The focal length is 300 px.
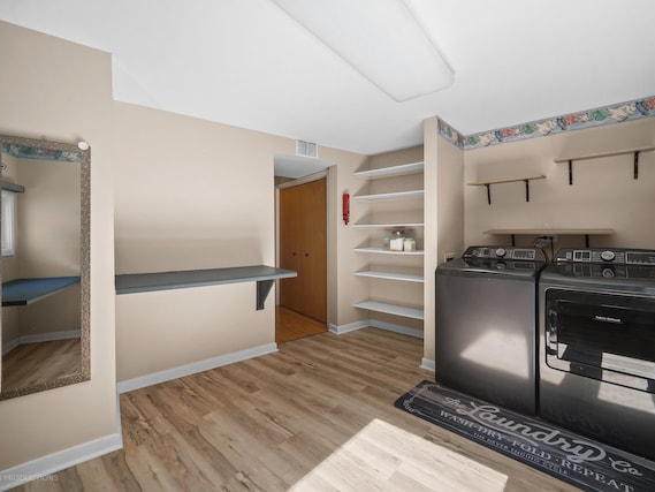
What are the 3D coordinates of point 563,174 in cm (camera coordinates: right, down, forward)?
(211, -64, 257)

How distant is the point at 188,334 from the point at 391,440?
1.93 m

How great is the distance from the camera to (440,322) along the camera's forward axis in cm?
242

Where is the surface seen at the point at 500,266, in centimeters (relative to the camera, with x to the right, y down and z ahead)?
(136, 16, 228)

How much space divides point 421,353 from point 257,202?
2356 millimetres

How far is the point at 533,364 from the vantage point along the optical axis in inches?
77.5

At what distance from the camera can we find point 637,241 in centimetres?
226

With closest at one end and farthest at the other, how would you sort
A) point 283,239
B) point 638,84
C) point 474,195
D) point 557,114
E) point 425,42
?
point 425,42
point 638,84
point 557,114
point 474,195
point 283,239

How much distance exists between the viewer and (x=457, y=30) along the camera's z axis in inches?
58.0

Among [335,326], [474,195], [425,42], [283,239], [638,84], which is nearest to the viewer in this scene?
[425,42]

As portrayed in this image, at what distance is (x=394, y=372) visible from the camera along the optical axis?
272cm

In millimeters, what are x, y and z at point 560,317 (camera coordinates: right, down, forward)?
(1517, 465, 1873)

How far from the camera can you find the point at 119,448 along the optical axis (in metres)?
1.80

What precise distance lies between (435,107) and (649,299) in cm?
190

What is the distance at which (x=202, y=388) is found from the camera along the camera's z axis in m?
2.49

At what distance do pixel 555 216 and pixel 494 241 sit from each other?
0.57 meters

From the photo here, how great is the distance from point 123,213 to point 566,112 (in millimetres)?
3782

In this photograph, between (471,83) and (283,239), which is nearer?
(471,83)

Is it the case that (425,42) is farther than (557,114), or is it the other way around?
(557,114)

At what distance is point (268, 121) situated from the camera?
2.82 metres

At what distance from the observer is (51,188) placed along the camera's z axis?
1.68 meters

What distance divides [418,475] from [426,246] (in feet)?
5.76

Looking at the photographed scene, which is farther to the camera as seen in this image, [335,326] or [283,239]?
[283,239]
